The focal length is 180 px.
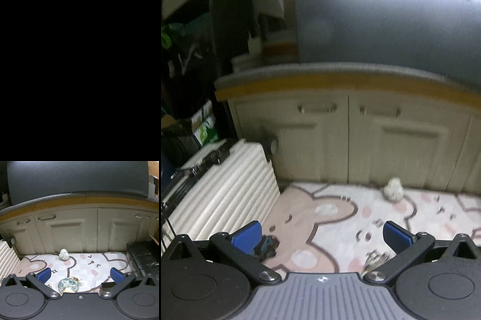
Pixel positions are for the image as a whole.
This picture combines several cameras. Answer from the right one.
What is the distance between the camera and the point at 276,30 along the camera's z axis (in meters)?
0.461

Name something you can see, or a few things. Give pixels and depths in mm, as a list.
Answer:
- ribbed white suitcase [224,197]: 374 mm

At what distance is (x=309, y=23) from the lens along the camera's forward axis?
12.71 inches

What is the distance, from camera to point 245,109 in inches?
18.28

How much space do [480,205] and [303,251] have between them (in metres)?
0.620

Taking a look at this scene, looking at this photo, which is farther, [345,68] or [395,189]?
[395,189]

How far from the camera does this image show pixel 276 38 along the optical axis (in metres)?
0.467

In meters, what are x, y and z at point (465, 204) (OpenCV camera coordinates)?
(0.495, 0.135, 0.474)

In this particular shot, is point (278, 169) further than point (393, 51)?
Yes

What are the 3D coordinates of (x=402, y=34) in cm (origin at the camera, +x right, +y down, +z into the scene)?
(17.8, -28.8, 31.6)

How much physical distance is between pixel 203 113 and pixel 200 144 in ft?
0.309

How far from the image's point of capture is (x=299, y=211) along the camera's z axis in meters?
0.476

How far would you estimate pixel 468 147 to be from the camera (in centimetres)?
44.7

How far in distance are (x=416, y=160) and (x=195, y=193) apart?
1.916 ft

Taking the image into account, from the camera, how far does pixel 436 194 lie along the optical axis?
52.1 centimetres

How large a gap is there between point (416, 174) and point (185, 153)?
752mm

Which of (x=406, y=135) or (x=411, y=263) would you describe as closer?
(x=411, y=263)

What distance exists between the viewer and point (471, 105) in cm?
37.5
